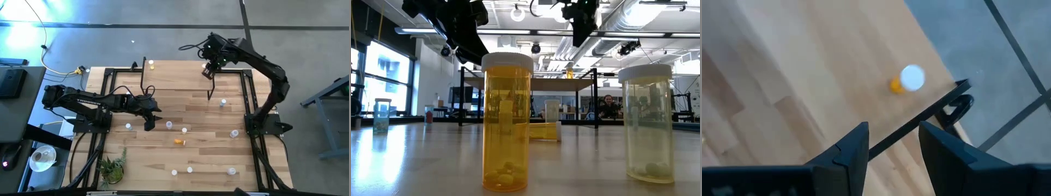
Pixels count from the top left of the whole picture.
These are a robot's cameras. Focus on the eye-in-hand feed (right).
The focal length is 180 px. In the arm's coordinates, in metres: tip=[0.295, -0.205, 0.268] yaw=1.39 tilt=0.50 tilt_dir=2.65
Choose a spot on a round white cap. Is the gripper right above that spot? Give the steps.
Round white cap: at (912, 77)
Spot straight below the gripper: (872, 122)
Gap right in the image ≈ 0.034 m
Gap up in the image ≈ 0.048 m
Image right, in the arm's axes = (cos(yaw), sin(yaw)) = (cos(1.39), sin(1.39)) = (0.180, 0.984)
Image up, in the arm's axes = (-sin(yaw), cos(yaw)) = (-0.984, 0.180)
Move = gap right × image right + gap up × image up = 0.034 × (0.180, 0.984) + 0.048 × (-0.984, 0.180) = (-0.041, 0.042) m
Goal = tip + move = (0.295, -0.205) + (-0.041, 0.042) = (0.254, -0.163) m
Distance to move = √((-0.041)² + 0.042²) = 0.059 m
Lined up (within 0.02 m)? 0.059 ≥ 0.02, so no
